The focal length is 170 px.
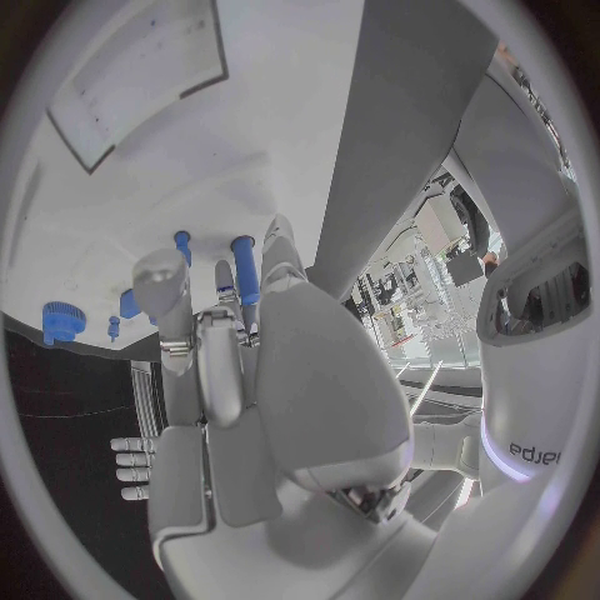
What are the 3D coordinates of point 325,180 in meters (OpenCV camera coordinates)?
(0.026, -0.078, 0.123)

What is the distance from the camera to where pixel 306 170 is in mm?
108

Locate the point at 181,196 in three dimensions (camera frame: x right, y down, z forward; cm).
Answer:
(-6.8, -5.0, 8.1)

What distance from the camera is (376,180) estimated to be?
5.67 inches

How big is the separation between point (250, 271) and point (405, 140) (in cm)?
16.9

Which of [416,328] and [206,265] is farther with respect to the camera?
[416,328]

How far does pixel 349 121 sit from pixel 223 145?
0.081m

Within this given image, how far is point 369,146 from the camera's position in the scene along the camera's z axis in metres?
0.106

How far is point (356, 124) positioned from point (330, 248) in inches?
5.90

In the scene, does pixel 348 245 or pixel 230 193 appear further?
pixel 348 245

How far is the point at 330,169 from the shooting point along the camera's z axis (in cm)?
11.5

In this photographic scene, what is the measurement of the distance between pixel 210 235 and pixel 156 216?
0.141 feet

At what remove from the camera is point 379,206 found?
188mm

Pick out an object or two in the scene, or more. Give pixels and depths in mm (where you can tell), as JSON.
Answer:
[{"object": "gear", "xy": [56, 323]}, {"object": "blue peg", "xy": [244, 266], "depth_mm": 126}]

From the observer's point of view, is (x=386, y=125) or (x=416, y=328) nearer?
(x=386, y=125)

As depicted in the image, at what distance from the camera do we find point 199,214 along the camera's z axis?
0.321 feet

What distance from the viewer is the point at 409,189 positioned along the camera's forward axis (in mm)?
177

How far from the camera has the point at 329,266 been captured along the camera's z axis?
0.288 m
